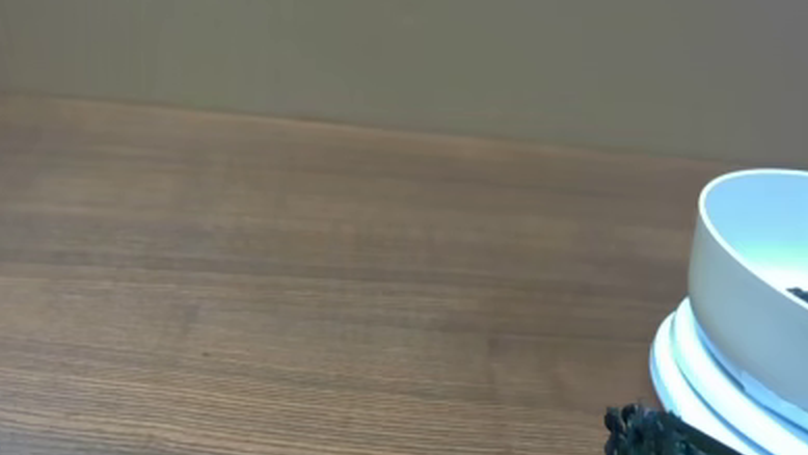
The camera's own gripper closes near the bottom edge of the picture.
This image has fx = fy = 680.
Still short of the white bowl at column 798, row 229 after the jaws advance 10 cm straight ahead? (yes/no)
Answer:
Yes
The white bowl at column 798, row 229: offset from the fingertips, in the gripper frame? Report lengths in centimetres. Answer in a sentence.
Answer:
Move the gripper 25.9 cm right, 10.0 cm down and 24.7 cm forward.
